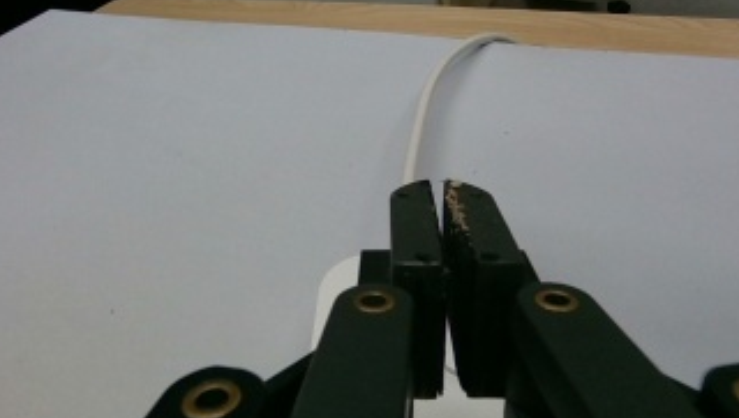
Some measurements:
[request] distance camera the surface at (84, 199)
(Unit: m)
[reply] It's roughly 0.309 m from the lens.
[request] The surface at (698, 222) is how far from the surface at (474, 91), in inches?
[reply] That's roughly 6.0 in.
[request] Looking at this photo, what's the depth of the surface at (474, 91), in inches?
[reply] It's roughly 12.4 in from the lens.
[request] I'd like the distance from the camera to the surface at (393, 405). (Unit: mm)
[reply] That's 53 mm.
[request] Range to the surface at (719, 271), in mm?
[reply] It's 189 mm away.
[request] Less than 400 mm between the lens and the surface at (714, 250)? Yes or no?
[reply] Yes
